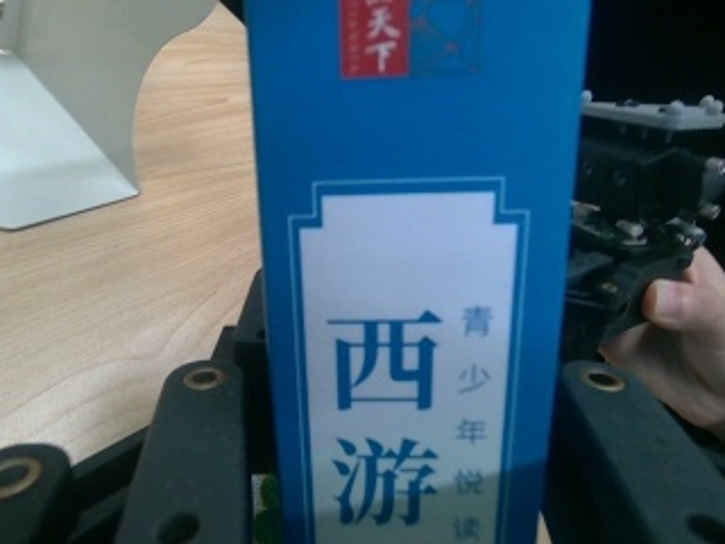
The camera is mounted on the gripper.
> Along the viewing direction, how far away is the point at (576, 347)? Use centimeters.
Looks like 20cm.
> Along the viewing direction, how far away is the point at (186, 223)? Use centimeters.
Looks like 30cm.
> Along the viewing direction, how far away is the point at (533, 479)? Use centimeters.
Looks like 7cm.
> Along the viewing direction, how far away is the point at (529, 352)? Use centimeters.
Looks like 6cm.
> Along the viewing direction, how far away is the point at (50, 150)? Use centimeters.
Looks like 27cm.
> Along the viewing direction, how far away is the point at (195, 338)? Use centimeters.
Looks like 26cm.
